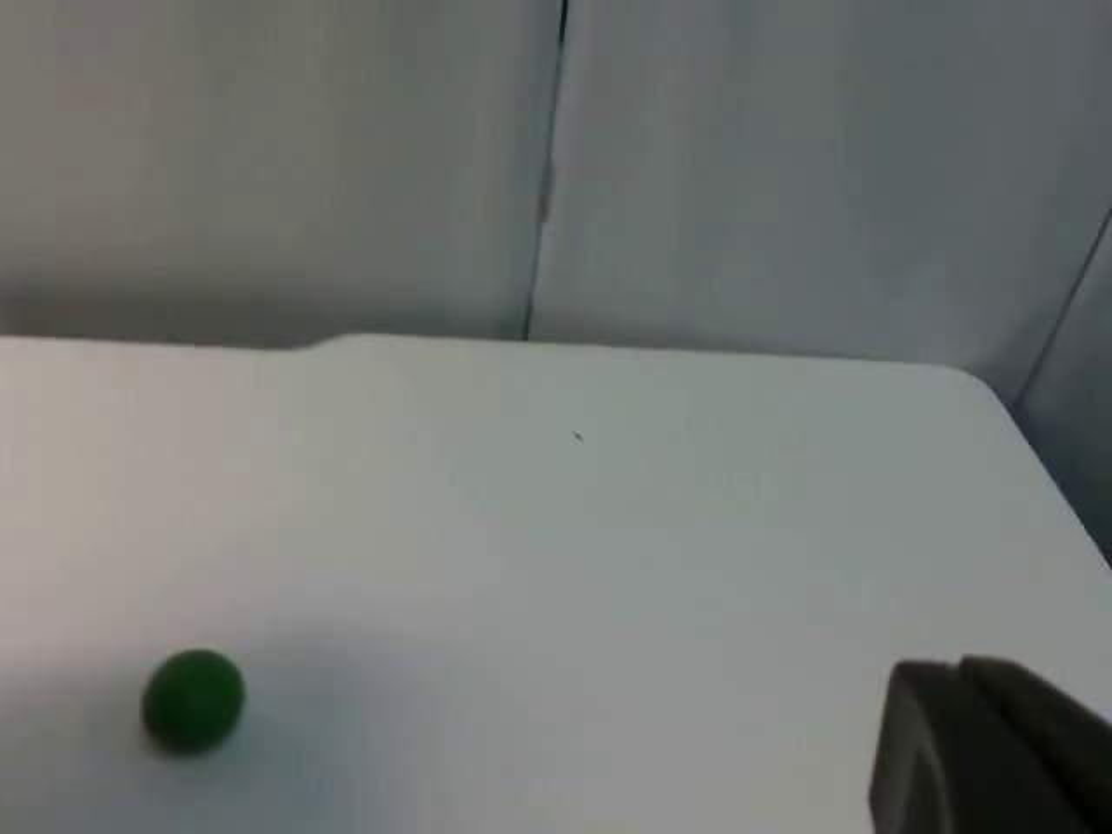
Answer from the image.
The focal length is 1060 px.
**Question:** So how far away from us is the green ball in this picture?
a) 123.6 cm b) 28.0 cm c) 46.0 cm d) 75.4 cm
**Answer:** c) 46.0 cm

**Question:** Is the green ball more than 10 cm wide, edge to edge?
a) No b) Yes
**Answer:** a) No

